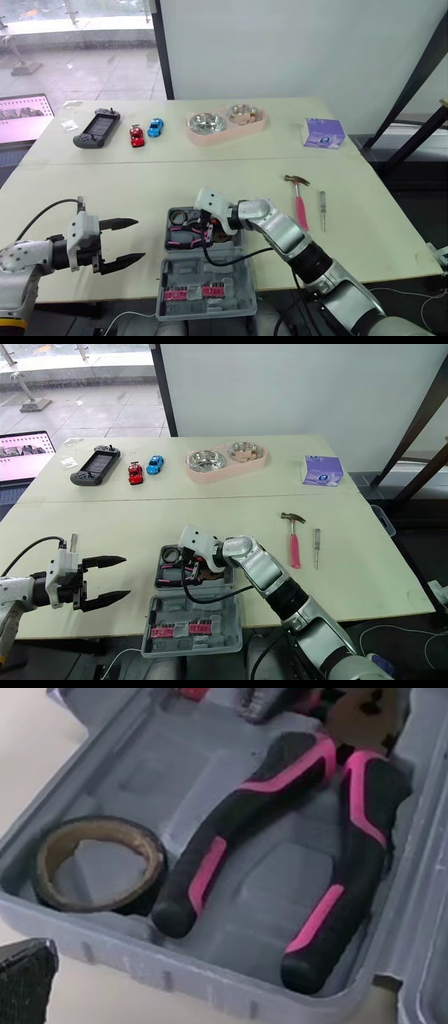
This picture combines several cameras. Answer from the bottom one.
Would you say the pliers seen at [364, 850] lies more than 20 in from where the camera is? Nope.
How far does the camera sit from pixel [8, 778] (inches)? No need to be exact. 10 in or so.
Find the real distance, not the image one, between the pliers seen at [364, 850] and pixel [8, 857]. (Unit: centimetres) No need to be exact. That's roughly 11 cm.
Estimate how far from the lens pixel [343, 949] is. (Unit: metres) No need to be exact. Looks like 0.20 m.
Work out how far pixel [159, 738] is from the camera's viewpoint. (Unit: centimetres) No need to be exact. Its depth is about 27 cm.
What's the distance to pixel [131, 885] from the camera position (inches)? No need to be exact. The camera is 8 in from pixel [131, 885].
